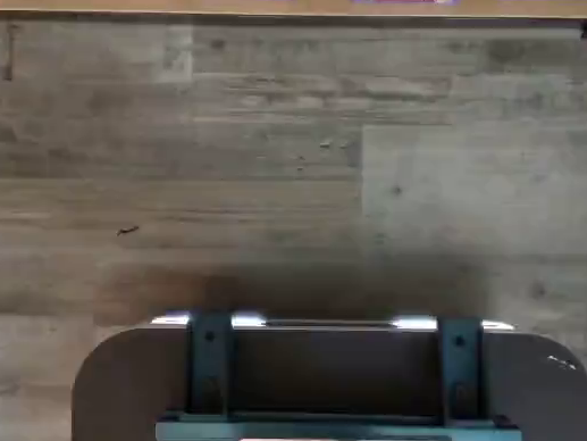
**Question:** Depth estimate for the surface at x=466, y=76, please. No need to be exact. Say it as you would aloud.
**Answer:** Nine hundred ninety-five millimetres

**Question:** Compute the norm of the vector from the surface at x=468, y=307 to the surface at x=326, y=158. No need to be exact. Say it as you would aloud.
**Answer:** Two hundred ninety-seven millimetres

**Question:** Quick one: depth of the surface at x=355, y=1? No need to be exact. Say it as you would aloud.
**Answer:** Nine hundred twenty-seven millimetres

